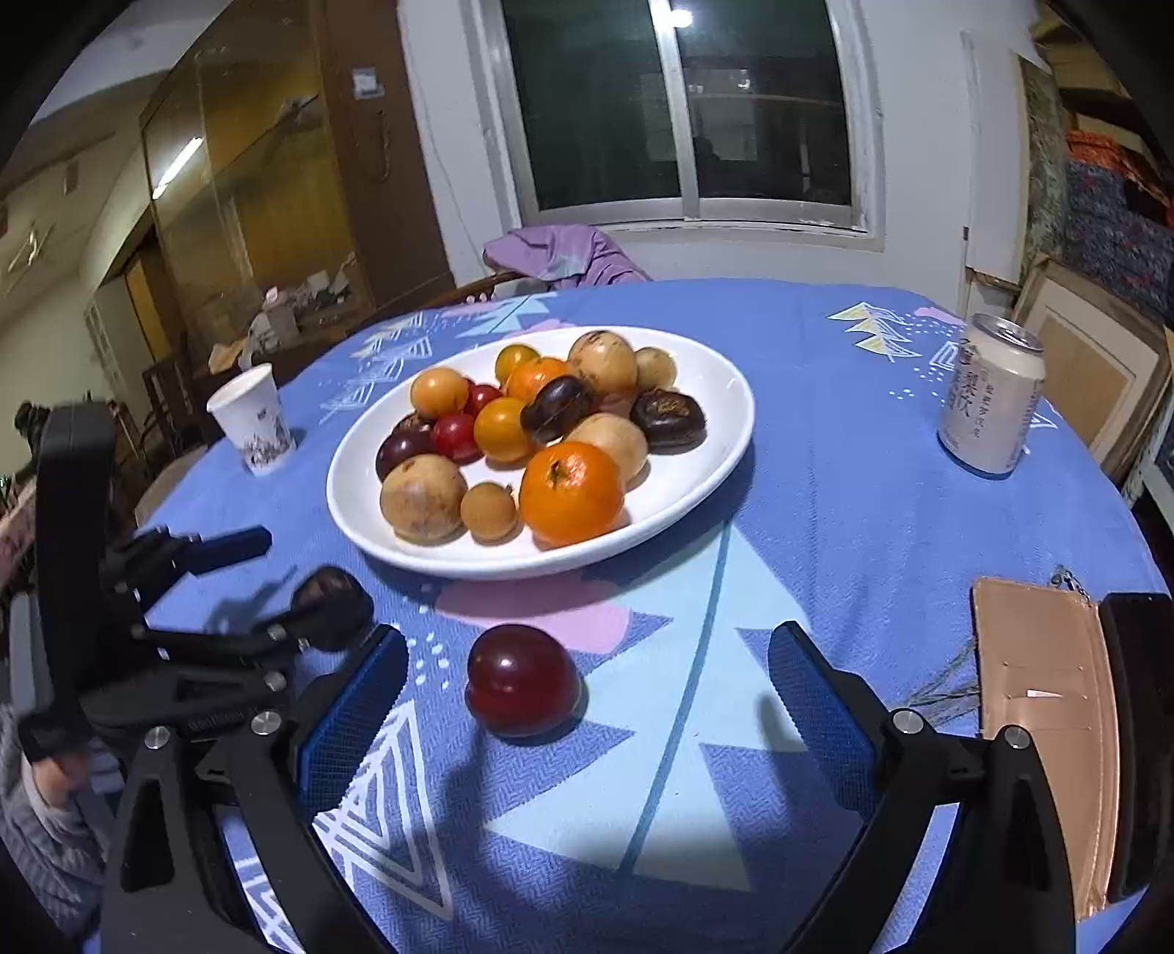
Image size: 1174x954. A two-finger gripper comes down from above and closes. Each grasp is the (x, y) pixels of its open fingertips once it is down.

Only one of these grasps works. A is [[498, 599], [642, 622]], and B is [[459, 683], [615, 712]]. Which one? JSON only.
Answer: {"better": "B", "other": "misses"}

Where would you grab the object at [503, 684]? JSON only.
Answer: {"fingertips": [[456, 741], [602, 657]]}

